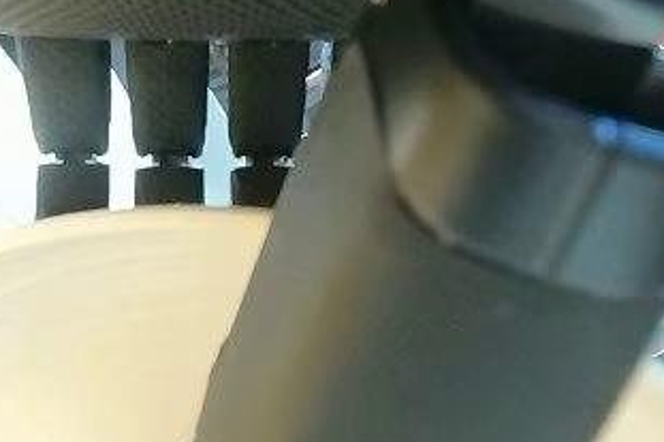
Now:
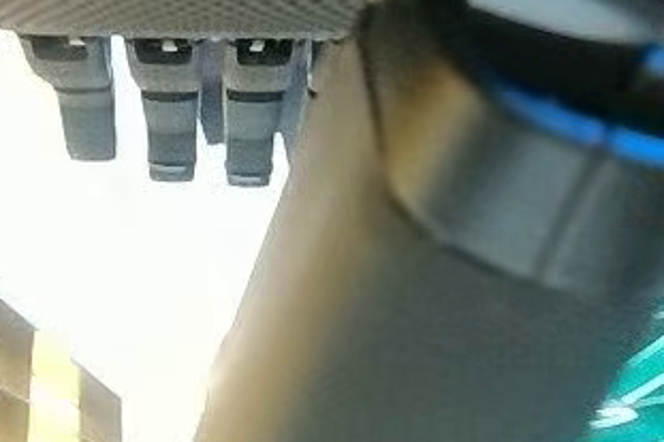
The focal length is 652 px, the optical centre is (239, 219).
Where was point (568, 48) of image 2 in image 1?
on the gripper
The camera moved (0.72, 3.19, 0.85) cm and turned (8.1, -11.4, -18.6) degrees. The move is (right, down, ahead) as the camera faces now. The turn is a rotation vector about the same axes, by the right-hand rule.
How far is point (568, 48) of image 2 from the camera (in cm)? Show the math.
Match in image 1: it moves with the camera, so can't triangulate
Depth by eye ≈ 5.0 cm
